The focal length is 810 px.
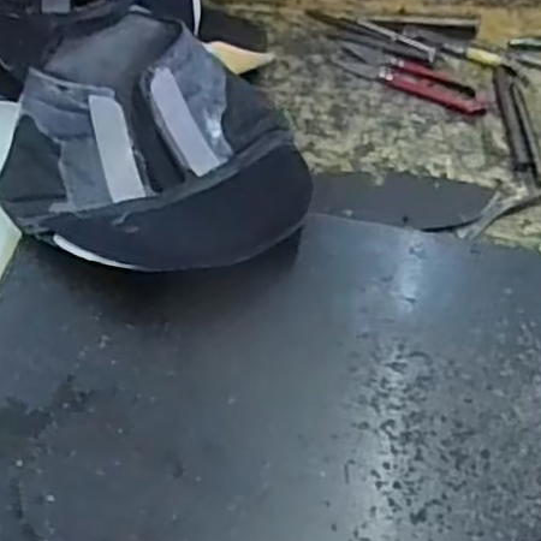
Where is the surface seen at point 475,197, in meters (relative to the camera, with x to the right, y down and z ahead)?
(0.127, -0.045, 0.526)

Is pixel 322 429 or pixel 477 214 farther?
pixel 477 214

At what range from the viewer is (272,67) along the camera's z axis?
0.606m

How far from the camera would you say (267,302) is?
1.458ft

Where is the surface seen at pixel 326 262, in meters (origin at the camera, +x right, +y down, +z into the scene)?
(0.031, -0.004, 0.458)

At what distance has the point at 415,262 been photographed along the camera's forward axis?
45.7 centimetres

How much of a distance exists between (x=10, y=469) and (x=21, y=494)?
15mm

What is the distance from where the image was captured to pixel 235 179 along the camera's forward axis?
0.484m

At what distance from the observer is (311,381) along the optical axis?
415 millimetres

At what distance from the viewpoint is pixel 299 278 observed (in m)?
0.452

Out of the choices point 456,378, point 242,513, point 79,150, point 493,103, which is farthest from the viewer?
point 493,103

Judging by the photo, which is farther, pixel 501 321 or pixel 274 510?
pixel 501 321

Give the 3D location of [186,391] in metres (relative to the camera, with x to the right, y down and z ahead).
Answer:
(-0.043, 0.062, 0.411)

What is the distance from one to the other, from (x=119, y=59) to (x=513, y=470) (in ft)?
1.060

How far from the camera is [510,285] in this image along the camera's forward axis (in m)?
0.449

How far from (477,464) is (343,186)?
0.208 metres

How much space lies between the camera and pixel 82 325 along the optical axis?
0.431m

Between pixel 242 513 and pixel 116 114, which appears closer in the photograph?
pixel 242 513

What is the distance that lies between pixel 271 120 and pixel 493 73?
170 millimetres

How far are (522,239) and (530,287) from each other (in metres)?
0.067

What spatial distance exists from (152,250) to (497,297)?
7.28 inches

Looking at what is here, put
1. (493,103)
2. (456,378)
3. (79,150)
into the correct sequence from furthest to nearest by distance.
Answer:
1. (493,103)
2. (79,150)
3. (456,378)

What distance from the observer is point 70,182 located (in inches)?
18.57
